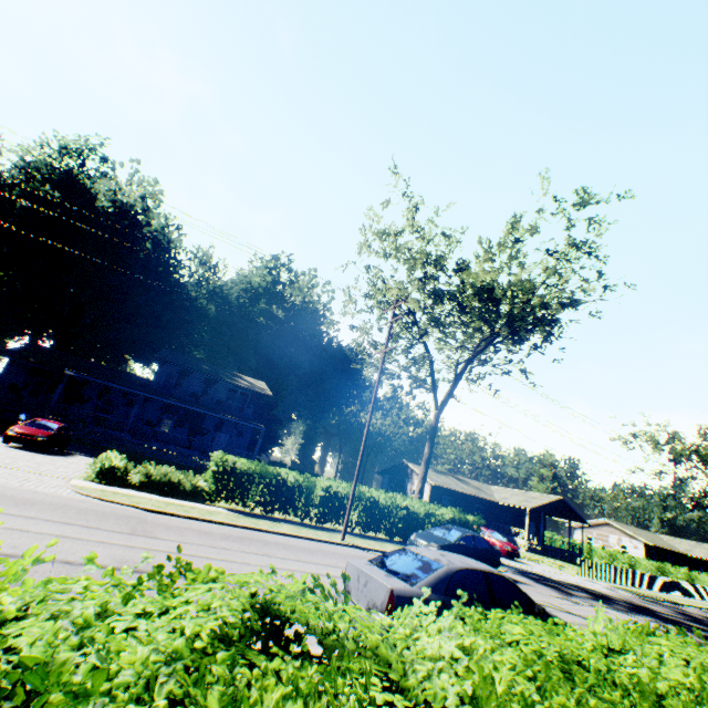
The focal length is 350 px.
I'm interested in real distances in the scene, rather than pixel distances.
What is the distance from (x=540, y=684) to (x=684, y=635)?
328cm

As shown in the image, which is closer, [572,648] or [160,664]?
[160,664]

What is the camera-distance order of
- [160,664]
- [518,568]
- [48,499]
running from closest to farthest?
[160,664]
[48,499]
[518,568]

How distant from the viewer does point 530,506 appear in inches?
1561

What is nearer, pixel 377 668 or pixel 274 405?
pixel 377 668

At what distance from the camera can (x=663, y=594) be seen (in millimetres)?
28172

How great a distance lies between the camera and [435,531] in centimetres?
1708

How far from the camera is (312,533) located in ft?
49.0

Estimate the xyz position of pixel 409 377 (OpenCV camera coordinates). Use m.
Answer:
(3.99, 1.70, 25.30)

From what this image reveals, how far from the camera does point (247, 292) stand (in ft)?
197

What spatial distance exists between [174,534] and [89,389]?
88.8ft

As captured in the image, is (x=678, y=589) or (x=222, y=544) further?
(x=678, y=589)

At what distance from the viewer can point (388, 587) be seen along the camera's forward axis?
5.54 metres

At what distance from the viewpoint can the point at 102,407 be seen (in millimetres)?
30641

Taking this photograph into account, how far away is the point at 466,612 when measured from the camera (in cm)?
269

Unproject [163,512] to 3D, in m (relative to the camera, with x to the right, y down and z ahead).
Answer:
(-6.47, 5.38, 12.01)

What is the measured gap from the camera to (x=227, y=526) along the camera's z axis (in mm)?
12789

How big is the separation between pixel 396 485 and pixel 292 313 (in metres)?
30.5

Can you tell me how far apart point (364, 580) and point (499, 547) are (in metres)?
24.9

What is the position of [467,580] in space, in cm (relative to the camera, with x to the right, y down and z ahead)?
(199, 396, 620)

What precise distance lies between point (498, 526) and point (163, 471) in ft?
137

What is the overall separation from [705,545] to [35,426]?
86703 millimetres

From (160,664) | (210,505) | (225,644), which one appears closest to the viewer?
(160,664)
